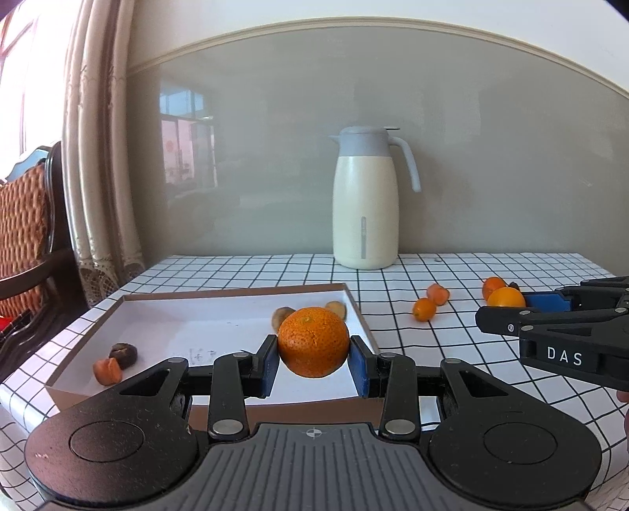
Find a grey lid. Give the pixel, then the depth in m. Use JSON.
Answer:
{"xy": [364, 143], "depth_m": 0.504}

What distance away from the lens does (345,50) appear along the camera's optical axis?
1.746ft

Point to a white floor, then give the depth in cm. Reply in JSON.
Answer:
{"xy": [189, 326], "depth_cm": 38.7}

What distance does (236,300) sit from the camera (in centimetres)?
39.7

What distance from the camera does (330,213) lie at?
0.669 meters

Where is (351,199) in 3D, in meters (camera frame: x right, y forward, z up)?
(0.070, 0.537, 0.136)

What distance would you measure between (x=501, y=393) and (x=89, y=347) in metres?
0.397

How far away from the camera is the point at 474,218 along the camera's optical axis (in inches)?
24.90

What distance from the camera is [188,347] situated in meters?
0.342

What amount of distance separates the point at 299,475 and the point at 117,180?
796mm

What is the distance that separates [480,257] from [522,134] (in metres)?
0.344

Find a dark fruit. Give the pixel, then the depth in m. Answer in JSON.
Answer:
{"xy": [125, 352], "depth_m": 0.291}

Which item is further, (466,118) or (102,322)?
(466,118)

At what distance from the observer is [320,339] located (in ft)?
0.451

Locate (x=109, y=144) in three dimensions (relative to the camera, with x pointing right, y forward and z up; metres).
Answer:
(-0.528, 0.568, 0.329)

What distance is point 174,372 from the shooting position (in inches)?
3.31

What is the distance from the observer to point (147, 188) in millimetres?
691

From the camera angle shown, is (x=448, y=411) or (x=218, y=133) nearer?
(x=448, y=411)

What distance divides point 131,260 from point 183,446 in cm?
78.7

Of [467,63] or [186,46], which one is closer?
[467,63]
